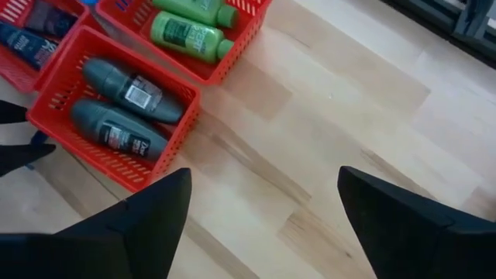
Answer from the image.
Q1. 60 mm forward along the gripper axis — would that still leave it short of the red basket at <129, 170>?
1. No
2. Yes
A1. 2. Yes

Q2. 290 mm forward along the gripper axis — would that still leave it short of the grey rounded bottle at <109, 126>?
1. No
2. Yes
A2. 1. No

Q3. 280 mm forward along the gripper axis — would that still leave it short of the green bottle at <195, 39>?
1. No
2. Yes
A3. 1. No

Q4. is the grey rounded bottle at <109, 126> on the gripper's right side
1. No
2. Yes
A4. 1. No

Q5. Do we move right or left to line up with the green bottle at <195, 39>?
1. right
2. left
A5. 2. left

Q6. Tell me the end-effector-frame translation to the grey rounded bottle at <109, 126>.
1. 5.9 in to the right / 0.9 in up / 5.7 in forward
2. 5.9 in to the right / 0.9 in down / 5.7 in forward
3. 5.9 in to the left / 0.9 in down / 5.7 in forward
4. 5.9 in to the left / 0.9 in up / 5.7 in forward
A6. 3. 5.9 in to the left / 0.9 in down / 5.7 in forward

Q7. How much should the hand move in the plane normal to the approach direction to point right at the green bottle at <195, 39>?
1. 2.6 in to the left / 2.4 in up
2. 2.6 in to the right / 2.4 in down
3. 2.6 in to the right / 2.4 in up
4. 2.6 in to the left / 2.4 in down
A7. 1. 2.6 in to the left / 2.4 in up

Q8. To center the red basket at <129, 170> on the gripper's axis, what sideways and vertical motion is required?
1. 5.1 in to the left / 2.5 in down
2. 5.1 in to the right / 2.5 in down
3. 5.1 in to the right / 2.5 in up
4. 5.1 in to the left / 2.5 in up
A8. 1. 5.1 in to the left / 2.5 in down

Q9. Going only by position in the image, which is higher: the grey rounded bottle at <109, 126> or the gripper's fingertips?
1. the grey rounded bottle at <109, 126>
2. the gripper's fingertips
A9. 1. the grey rounded bottle at <109, 126>

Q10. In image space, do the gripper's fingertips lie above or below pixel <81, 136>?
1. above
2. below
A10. 2. below

